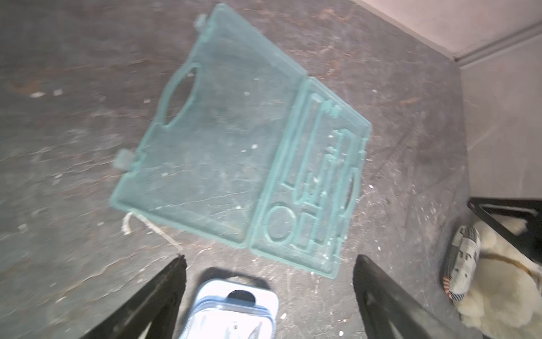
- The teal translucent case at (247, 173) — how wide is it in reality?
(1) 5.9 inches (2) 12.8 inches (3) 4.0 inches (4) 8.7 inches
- 2
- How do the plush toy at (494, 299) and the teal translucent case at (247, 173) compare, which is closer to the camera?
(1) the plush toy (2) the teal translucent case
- 2
